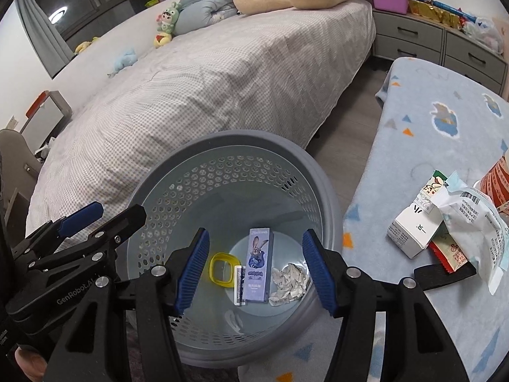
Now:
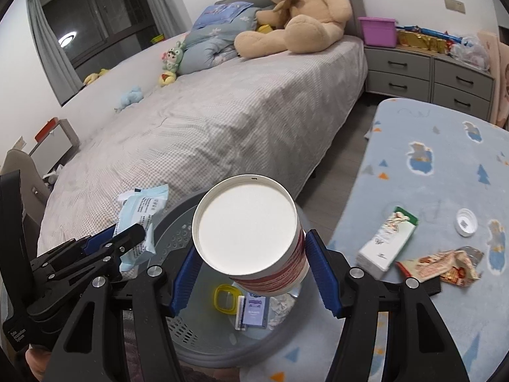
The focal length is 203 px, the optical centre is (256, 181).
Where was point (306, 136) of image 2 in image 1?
[312, 91]
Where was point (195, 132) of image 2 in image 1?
[188, 81]
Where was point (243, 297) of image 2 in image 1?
[242, 267]
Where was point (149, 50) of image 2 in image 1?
[143, 13]
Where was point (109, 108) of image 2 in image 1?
[101, 74]
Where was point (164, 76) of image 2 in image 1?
[159, 38]
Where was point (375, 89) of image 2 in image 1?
[383, 54]
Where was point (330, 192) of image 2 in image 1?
[335, 153]
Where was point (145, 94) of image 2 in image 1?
[140, 56]
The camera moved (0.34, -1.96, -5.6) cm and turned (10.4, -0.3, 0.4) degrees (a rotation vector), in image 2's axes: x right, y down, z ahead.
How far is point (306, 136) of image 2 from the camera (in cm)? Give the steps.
Match in image 1: (312, 91)
Lens distortion: too large to triangulate
Depth by eye ≈ 66.4 cm
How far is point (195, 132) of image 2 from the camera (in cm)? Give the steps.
Match in image 1: (188, 81)
Lens distortion: too large to triangulate
Depth by eye ≈ 42.3 cm
